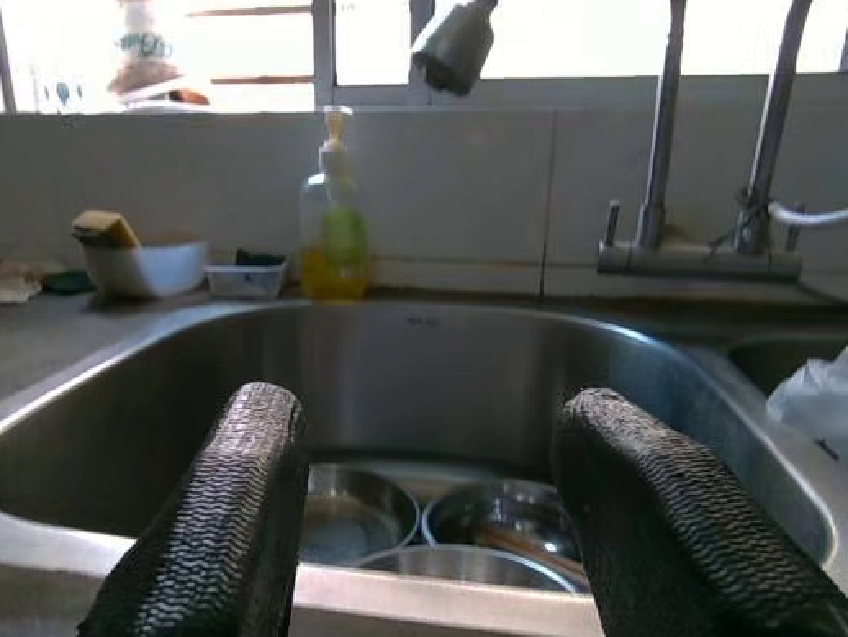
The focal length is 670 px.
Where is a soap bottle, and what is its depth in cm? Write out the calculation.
Position in the image: (334, 249)
Edges: (334, 107), (334, 300)
Size in the image = 300 - 107 = 193 px
Actual size: about 18.9 cm
Distance from the camera = focal length * actual size / size in the image = 670 * 18.9 / 193 = 65.6 cm
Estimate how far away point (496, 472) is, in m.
0.68
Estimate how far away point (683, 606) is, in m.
0.07
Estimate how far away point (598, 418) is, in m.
0.09
